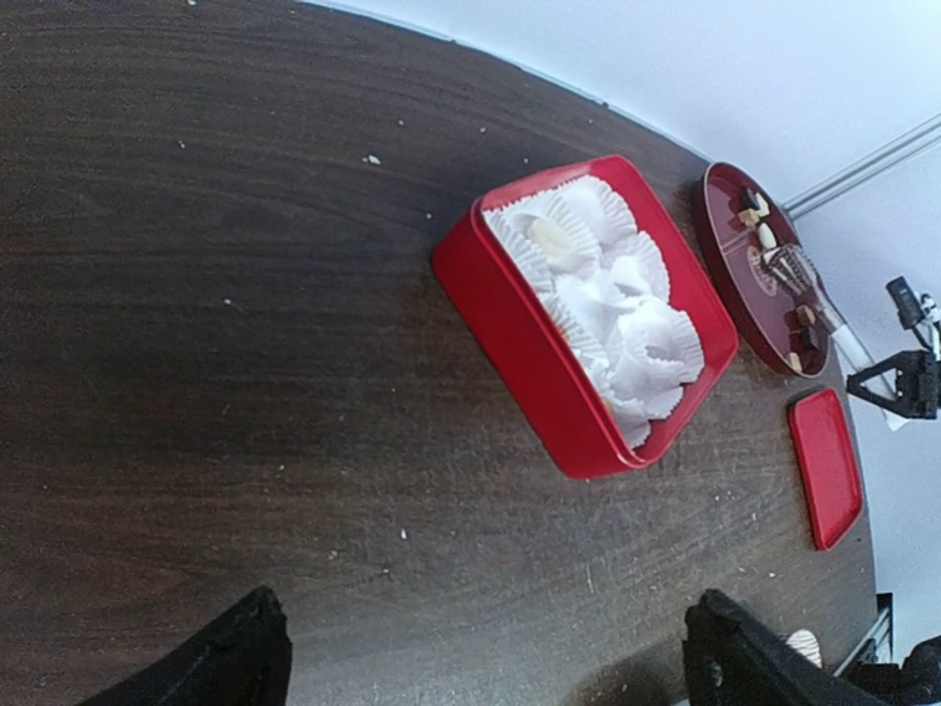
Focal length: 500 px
> Which ways, and how much each, should the gripper shift so its fingertips land on the red box at (478, 275)? Report lengths in cm. No need to be exact. Number only. Count right and up and forward as positive.
-1, 2, 21
